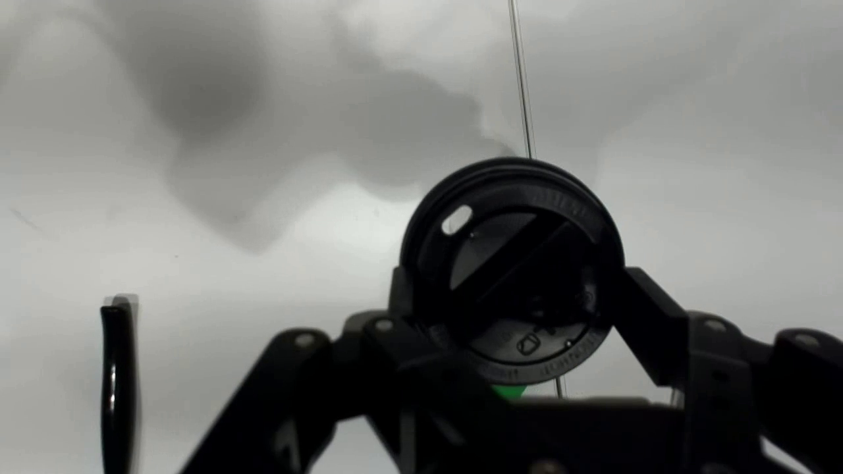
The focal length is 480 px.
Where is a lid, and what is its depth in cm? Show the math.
Location: (520, 217)
Opposite edges: (423, 199), (606, 334)
Size in the image = √((606 − 423)² + (334 − 199)²) = 227 px
Actual size ≈ 7.6 cm
Distance from the camera = focal length × actual size / size in the image = 480 × 7.6 / 227 = 16.1 cm
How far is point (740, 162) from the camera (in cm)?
38.0
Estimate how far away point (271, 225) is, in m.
0.321
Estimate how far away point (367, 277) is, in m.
0.342
